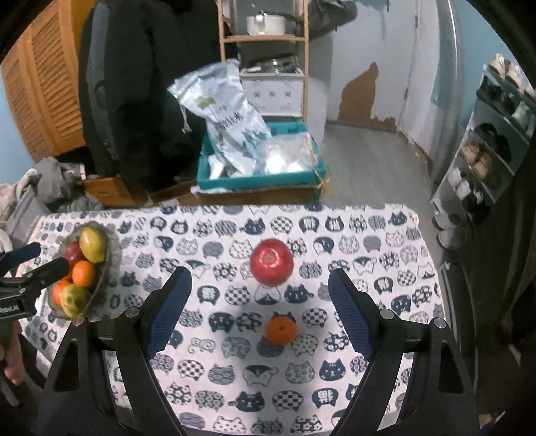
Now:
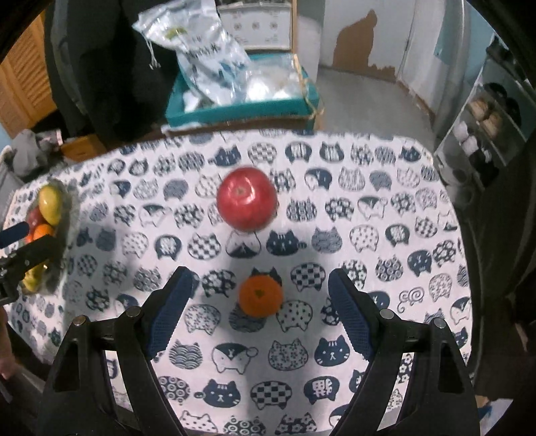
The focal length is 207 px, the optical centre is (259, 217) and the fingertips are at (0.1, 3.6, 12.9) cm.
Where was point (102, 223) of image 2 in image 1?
[148, 270]
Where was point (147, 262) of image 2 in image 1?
[191, 305]
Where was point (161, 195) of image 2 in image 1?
[201, 253]
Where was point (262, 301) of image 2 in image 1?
[283, 333]
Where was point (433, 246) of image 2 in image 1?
[412, 291]
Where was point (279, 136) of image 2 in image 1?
[294, 211]
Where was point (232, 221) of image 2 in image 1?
[261, 279]
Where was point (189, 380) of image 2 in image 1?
[224, 393]
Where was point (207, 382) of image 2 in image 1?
[239, 394]
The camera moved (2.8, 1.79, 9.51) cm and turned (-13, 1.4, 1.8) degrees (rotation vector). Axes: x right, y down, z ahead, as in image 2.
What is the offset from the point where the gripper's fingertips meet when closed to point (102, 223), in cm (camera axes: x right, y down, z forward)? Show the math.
In image 1: (148, 270)
Lens distortion: too large to triangulate
Depth ≈ 24.5 cm
Right of the camera ≈ -23.5 cm
Down from the camera ≈ 1.0 cm
From the fingertips = (right, down, depth) - fingertips = (-23.5, 1.0, 24.5) - (0.1, 3.6, 12.9) = (-23.6, -2.6, 11.6) cm
Between the fingers? no
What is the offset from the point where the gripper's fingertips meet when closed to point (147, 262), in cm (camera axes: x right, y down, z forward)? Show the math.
In image 1: (191, 305)
Lens distortion: too large to triangulate
Depth ≈ 23.8 cm
Right of the camera ≈ -14.5 cm
Down from the camera ≈ 5.9 cm
From the fingertips = (right, down, depth) - fingertips = (-14.5, 5.9, 23.8) - (0.1, 3.6, 12.9) = (-14.6, 2.3, 10.9) cm
Between the fingers? no
